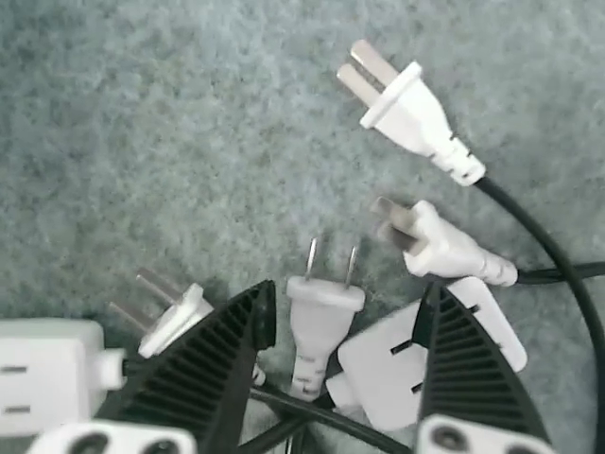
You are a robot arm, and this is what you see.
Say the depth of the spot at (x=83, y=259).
The camera sees the spot at (x=83, y=259) at a depth of 5.4 in.
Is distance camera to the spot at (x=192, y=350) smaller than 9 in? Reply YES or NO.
YES.
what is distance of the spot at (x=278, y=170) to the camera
From the viewpoint of this photo, the spot at (x=278, y=170) is 5.4 in away.
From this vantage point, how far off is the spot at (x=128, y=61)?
The estimated depth of the spot at (x=128, y=61) from the camera is 5.3 in.
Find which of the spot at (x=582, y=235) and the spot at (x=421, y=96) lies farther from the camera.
Between the spot at (x=582, y=235) and the spot at (x=421, y=96), the more distant from the lens is the spot at (x=582, y=235).
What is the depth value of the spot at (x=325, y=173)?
Measured from the camera, the spot at (x=325, y=173) is 5.5 in away.
